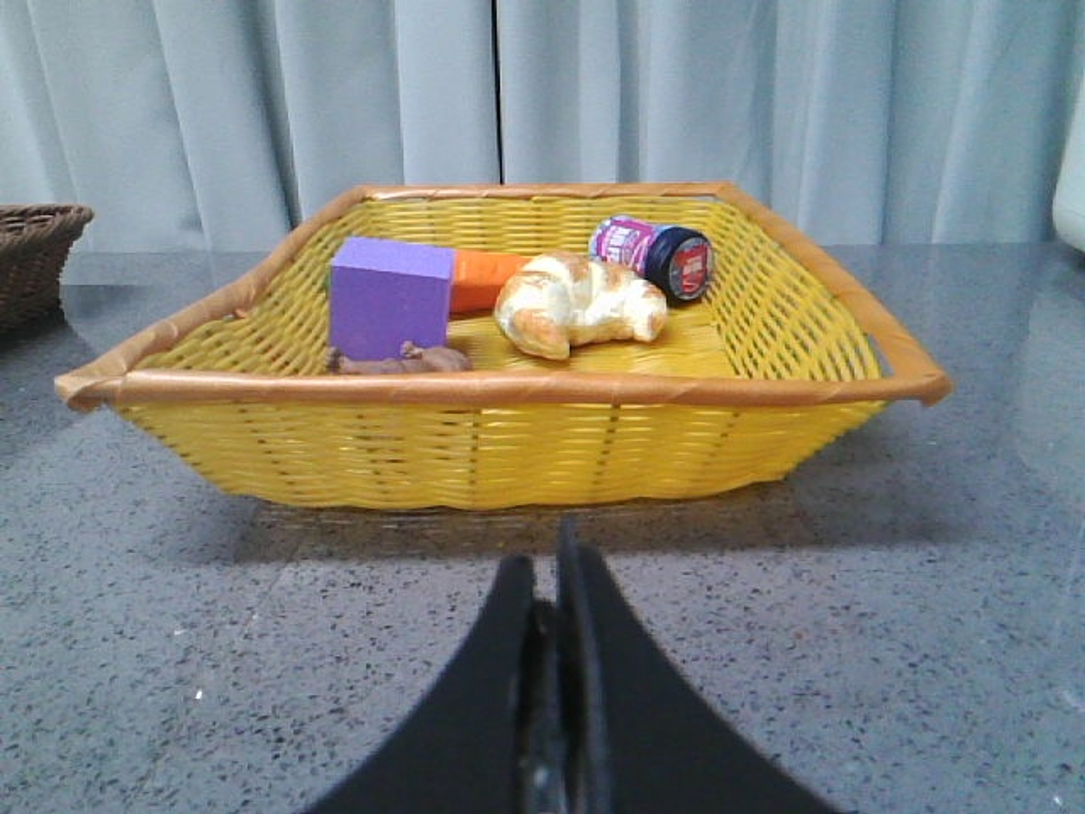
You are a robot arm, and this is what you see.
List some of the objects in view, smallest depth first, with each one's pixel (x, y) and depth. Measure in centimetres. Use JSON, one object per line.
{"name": "brown lumpy object", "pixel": [412, 358], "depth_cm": 38.3}
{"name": "yellow basket", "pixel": [785, 353], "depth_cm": 38.9}
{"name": "purple box", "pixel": [383, 294], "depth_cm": 42.0}
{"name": "beige bumpy object", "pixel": [556, 302], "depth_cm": 46.1}
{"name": "purple can", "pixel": [677, 260], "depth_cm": 52.3}
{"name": "orange object", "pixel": [478, 277], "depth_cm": 52.4}
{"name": "white object", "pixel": [1068, 204], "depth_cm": 63.6}

